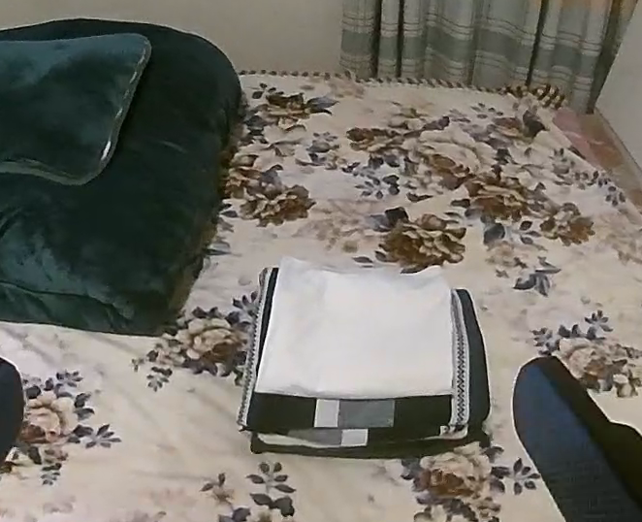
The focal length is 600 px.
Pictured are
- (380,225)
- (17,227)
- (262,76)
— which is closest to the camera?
(17,227)

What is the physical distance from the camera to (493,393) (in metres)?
0.909

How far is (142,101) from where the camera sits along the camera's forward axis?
1140 mm

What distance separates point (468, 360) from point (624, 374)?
361mm

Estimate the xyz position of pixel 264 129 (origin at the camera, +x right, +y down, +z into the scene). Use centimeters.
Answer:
(-13.7, -31.8, 140.8)

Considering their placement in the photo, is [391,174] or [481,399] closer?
[481,399]

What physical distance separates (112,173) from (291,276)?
416 millimetres

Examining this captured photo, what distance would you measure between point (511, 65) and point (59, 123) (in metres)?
1.384

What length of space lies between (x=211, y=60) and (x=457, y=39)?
2.669 ft

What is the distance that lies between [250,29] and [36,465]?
4.855 feet

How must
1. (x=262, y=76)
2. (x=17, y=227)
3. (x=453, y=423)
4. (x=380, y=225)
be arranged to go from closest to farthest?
(x=453, y=423)
(x=17, y=227)
(x=380, y=225)
(x=262, y=76)

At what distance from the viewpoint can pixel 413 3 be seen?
63.97 inches

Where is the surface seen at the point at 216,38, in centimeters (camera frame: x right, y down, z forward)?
(-33.5, -72.1, 180.7)

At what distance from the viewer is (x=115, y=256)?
35.69 inches

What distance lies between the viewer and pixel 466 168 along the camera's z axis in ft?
4.346

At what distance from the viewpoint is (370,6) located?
1.631m

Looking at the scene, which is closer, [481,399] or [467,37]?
[481,399]

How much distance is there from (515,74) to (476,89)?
0.754ft

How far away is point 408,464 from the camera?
83.7cm

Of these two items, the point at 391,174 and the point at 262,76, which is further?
the point at 262,76

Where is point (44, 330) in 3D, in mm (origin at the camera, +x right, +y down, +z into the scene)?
(-473, 131, 942)

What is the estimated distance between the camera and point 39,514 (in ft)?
2.293

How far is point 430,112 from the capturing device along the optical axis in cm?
151.3
